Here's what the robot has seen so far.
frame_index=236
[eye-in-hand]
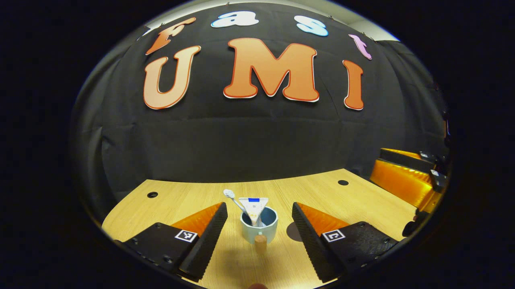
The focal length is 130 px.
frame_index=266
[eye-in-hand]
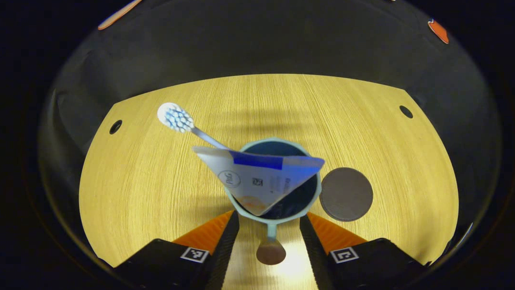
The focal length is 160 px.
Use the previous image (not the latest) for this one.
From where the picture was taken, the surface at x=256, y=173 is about 23.5 in away.
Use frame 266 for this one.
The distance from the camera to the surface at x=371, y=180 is 8.5 in.
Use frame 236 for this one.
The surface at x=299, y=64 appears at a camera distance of 17.2 in.
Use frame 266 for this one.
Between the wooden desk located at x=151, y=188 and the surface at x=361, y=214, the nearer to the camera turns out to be the surface at x=361, y=214.
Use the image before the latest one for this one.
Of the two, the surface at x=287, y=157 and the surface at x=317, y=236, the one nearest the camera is the surface at x=317, y=236.
